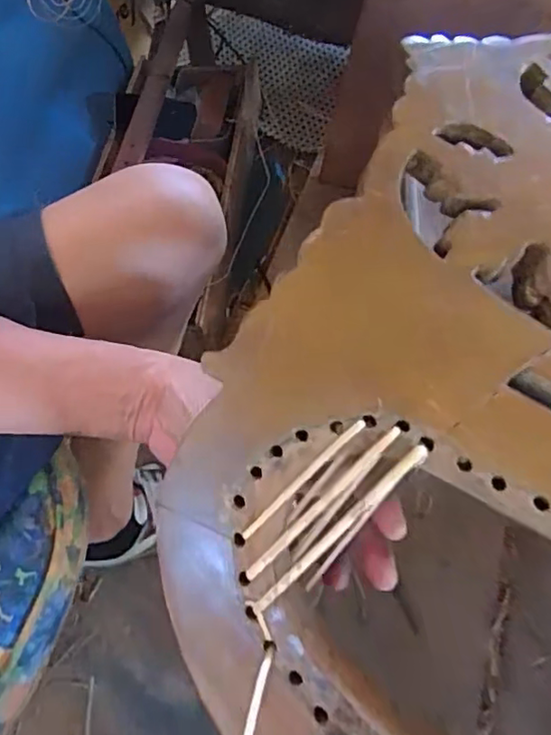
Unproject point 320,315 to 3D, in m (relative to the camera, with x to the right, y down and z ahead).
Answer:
(0.021, -0.032, 0.325)

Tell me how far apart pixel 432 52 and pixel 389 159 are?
8.1cm

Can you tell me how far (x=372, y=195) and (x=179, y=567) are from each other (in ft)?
0.715

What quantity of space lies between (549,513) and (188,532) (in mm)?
161

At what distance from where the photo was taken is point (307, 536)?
1.053 ft

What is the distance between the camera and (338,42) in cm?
88.2

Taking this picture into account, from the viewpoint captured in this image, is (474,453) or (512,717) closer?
(474,453)

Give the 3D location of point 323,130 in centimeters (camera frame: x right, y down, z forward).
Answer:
(9.1, -42.5, 99.7)

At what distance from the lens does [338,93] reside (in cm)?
94.1

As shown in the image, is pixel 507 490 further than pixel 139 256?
No

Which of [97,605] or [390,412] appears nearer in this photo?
[390,412]

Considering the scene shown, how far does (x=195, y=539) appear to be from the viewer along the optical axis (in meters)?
0.329

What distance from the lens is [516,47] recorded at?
357 mm

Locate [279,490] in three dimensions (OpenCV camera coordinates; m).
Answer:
(-0.004, 0.052, 0.320)

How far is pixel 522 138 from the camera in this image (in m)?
0.339

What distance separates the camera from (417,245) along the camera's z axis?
325mm

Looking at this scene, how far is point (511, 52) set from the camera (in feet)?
1.164

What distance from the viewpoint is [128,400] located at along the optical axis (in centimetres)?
38.9

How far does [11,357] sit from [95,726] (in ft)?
1.771

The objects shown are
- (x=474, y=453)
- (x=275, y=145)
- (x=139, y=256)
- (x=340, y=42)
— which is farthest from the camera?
(x=275, y=145)

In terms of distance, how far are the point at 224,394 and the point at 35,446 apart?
0.222 m

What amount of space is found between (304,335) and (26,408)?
19.7 centimetres

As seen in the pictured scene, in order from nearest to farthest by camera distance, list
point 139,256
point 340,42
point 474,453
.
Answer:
point 474,453 < point 139,256 < point 340,42
